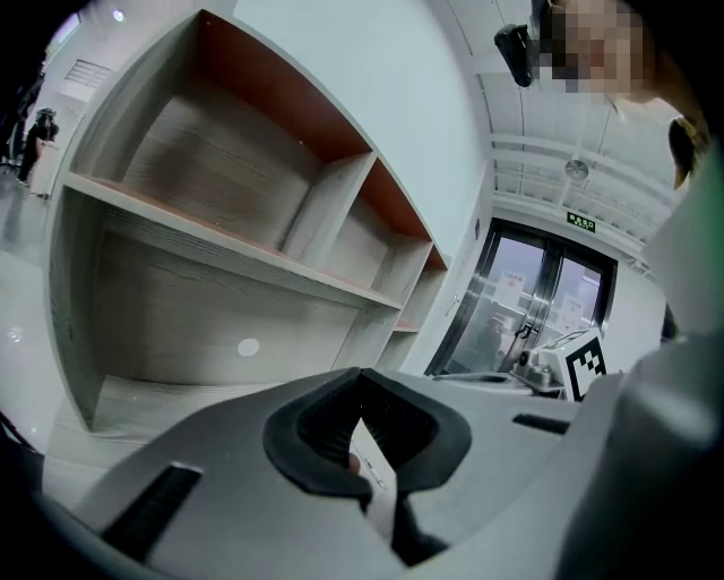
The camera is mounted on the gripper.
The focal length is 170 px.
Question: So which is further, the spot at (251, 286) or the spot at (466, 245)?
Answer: My answer is the spot at (466, 245).

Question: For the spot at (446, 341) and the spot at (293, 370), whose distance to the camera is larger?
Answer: the spot at (446, 341)

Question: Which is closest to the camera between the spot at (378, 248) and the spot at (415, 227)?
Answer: the spot at (415, 227)

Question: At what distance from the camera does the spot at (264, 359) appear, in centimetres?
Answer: The depth is 36.7cm.

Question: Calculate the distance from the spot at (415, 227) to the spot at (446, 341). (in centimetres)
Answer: Roughly 207.7cm in a straight line.

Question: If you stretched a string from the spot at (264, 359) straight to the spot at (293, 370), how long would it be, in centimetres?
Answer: The distance is about 10.9cm.

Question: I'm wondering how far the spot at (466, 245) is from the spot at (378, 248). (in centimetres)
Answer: Looks like 129.3cm.

